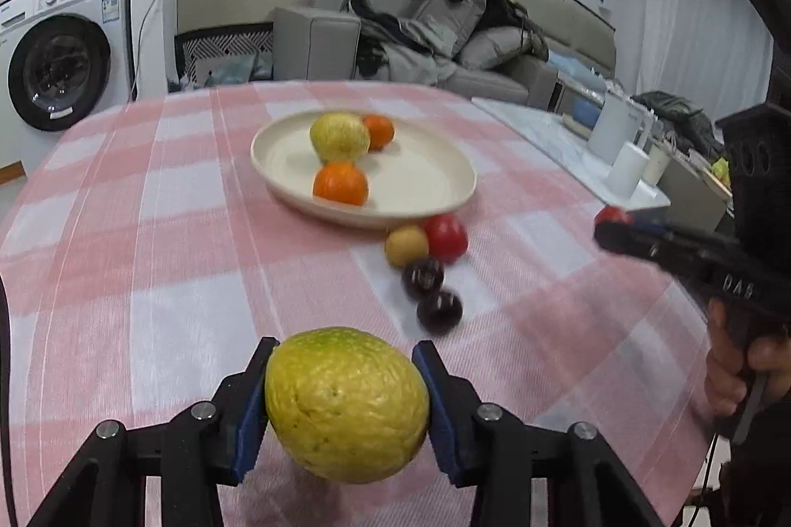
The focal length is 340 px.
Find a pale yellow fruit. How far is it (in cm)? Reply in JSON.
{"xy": [338, 136], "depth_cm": 26.9}
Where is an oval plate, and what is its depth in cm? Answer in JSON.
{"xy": [420, 178], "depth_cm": 30.2}
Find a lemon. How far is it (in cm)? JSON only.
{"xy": [344, 398], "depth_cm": 7.9}
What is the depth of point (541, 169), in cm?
37.9
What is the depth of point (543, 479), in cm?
12.0
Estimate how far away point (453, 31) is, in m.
1.289
